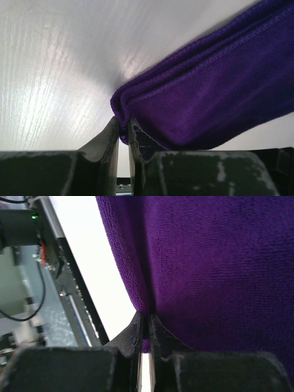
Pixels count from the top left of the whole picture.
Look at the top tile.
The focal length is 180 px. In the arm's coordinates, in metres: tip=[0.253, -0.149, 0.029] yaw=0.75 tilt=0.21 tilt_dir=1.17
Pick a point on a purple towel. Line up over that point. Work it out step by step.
Purple towel: at (212, 93)
Spot straight below the gripper: (121, 110)
Gap right in the picture: about 0.086 m
Gap up in the picture: about 0.006 m
Picture right, in the arm's axes = (cos(yaw), sin(yaw)) = (cos(0.75), sin(0.75)) = (0.732, 0.682)
Picture up, in the arm's axes = (-sin(yaw), cos(yaw)) = (-0.682, 0.732)
Move = gap right * picture right + gap up * picture up = 0.086 * (0.732, 0.682) + 0.006 * (-0.682, 0.732) = (0.059, 0.063) m
Goal = tip + move = (0.253, -0.149) + (0.059, 0.063) = (0.312, -0.086) m
Length of the move = sqrt(0.059^2 + 0.063^2) = 0.086 m
Lined up before the move (within 0.02 m)? 0.086 >= 0.02, so no
